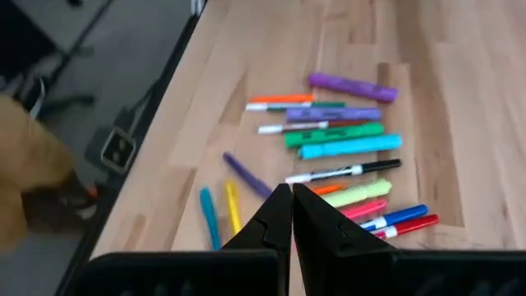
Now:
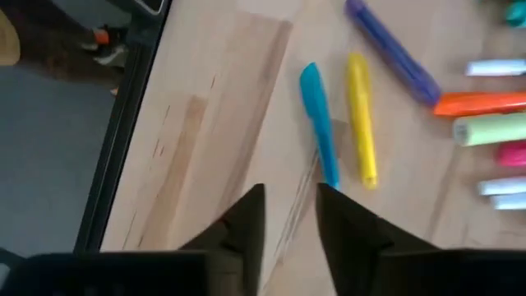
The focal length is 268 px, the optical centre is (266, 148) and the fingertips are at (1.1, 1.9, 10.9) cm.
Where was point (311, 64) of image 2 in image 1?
[205, 187]
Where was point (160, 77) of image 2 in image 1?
[121, 205]
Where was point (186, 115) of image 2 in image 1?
[132, 226]
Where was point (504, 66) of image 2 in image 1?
[300, 177]
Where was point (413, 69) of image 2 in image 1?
[257, 183]
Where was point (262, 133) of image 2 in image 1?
[178, 231]
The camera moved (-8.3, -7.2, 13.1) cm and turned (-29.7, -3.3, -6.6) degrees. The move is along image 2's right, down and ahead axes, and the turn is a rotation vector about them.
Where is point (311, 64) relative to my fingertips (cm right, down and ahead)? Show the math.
Match in image 1: (205, 187)
Lens distortion: small
Corrected for the turn = (205, 187) rotated by (29.7, 3.3, 6.6) degrees = (222, 36)
Parallax in x = 222 - 311 = -89 px
Pixels from centre = 222 - 266 = -44 px
Depth = (focal length * move right - pixels from centre * move ahead) / parallax = (268 * (-8.3) - (-44) * 13.1) / (-89) = (-2224.4 - (-576.4)) / (-89) = -1648 / (-89) = 18.5 cm
Right of the camera = (x - centre x) * depth / focal length = (311 - 266) * 18.5 / 268 = 3.1 cm
Down from the camera = (y - centre y) * depth / focal length = (64 - 148) * 18.5 / 268 = -5.8 cm
Offset = (right, down, depth) - fingertips = (3.1, -5.8, 18.5) - (1.1, 1.9, 10.9) = (2.0, -7.7, 7.6) cm
Between the fingers? no
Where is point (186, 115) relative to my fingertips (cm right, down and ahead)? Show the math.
Match in image 1: (132, 226)
Lens distortion: small
Corrected for the turn = (132, 226) rotated by (29.7, 3.3, 6.6) degrees = (151, 69)
Parallax in y = 69 - 115 = -46 px
Pixels from centre = 69 - 148 = -79 px
Depth = (focal length * move down - pixels from centre * move ahead) / parallax = (268 * (-7.2) - (-79) * 13.1) / (-46) = (-1929.6 - (-1034.9)) / (-46) = -894.7 / (-46) = 19.4 cm
Right of the camera = (x - centre x) * depth / focal length = (186 - 266) * 19.4 / 268 = -5.8 cm
Down from the camera = (y - centre y) * depth / focal length = (115 - 148) * 19.4 / 268 = -2.4 cm
Offset = (right, down, depth) - fingertips = (-5.8, -2.4, 19.4) - (1.1, 1.9, 10.9) = (-6.9, -4.3, 8.5) cm
Between the fingers? no
